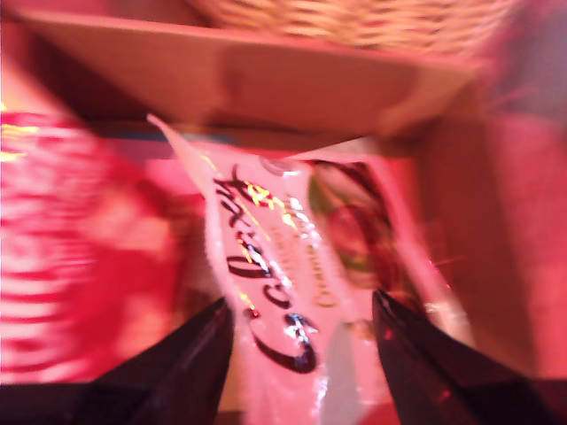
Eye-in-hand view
<question>Which object has the greater depth, pixel (x=437, y=392) or pixel (x=533, y=201)? Tell me briefly.</question>
<answer>Farther: pixel (x=533, y=201)</answer>
<question>Report the depth value at pixel (x=128, y=123). Tell me briefly.</question>
<answer>8.1 inches, roughly.</answer>
<question>Give an estimate of the distance between pixel (x=533, y=201) and pixel (x=227, y=367). Tell me briefly.</question>
<answer>Somewhere around 9.4 inches.</answer>
<question>How far does pixel (x=20, y=392) sit from pixel (x=538, y=146)? Tell me briefly.</question>
<answer>~12.6 inches</answer>
